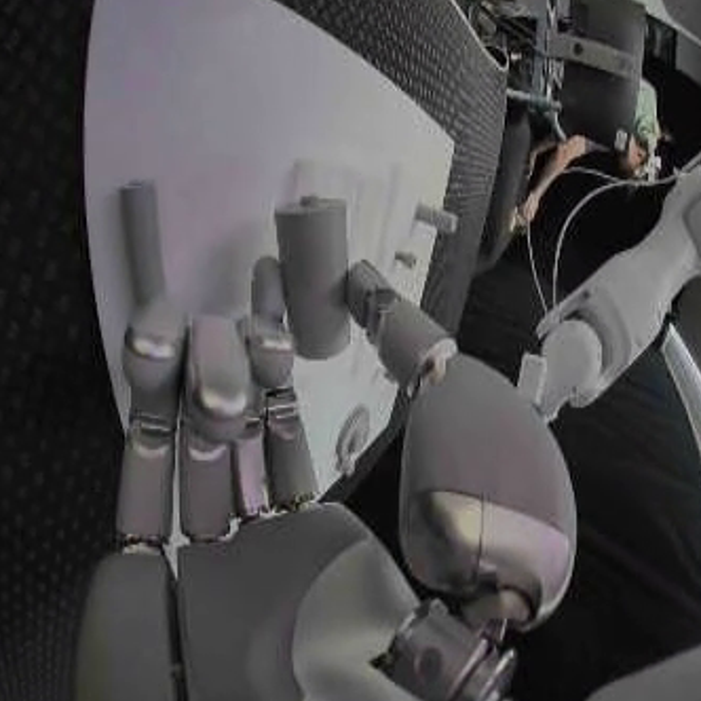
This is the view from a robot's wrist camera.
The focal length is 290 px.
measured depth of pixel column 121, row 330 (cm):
11
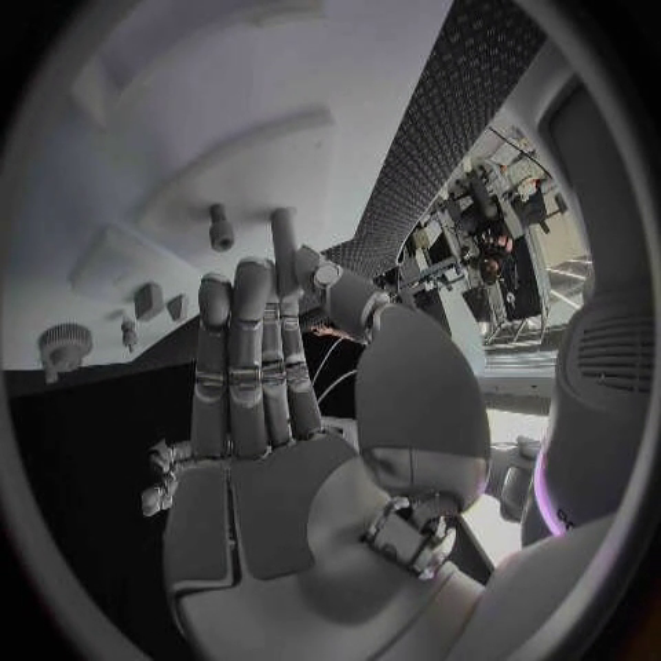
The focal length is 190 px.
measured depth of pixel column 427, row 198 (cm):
22
